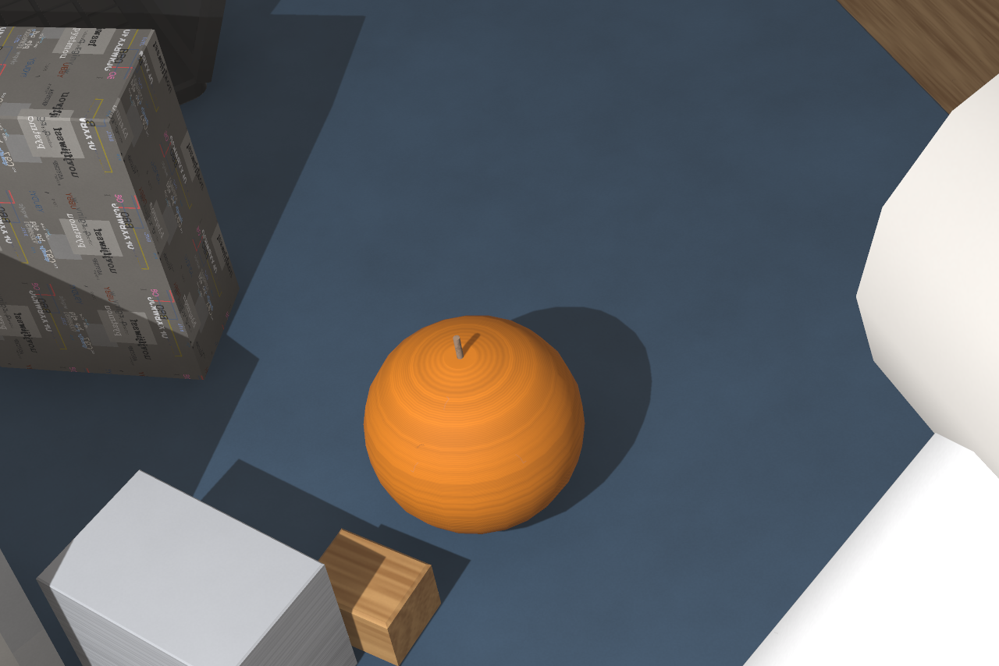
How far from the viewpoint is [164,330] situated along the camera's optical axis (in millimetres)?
745

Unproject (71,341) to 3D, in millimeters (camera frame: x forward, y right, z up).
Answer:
(763, -182, -4)

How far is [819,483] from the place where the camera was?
690mm

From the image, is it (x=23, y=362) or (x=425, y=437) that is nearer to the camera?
(x=425, y=437)

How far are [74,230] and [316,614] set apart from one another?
0.635 ft

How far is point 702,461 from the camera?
704 millimetres

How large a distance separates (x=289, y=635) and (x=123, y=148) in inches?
7.72

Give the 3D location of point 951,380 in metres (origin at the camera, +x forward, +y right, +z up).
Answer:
(0.289, 0.073, -0.008)

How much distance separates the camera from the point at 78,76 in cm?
68.0

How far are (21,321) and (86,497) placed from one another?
84 mm

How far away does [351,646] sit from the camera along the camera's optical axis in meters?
0.65

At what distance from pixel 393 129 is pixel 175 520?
28.9 centimetres

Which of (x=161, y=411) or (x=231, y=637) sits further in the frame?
(x=161, y=411)

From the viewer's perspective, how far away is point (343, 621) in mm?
653

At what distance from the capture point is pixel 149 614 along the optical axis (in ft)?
2.00

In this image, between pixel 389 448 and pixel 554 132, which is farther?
pixel 554 132

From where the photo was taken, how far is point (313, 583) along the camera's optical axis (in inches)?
24.10

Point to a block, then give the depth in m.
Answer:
[380, 594], 0.646 m
